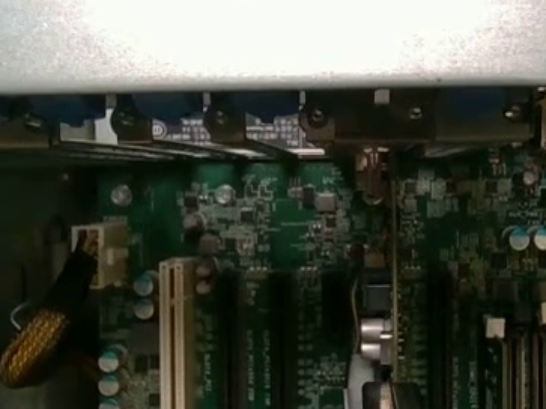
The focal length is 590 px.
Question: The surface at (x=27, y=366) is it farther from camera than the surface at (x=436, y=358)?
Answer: no

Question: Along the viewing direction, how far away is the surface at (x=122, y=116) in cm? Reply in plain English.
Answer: Relative to the camera, the surface at (x=122, y=116) sits at a depth of 13.0 cm.

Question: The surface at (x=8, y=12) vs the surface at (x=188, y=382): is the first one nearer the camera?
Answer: yes

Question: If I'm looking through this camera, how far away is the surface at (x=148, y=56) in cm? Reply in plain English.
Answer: Looking through the camera, the surface at (x=148, y=56) is about 8.7 cm away.

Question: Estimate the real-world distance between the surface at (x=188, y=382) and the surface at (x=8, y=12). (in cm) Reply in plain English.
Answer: Between the surface at (x=188, y=382) and the surface at (x=8, y=12), the distance is 17.9 cm.

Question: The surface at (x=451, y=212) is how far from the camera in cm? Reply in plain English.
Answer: The surface at (x=451, y=212) is at a depth of 22.7 cm.

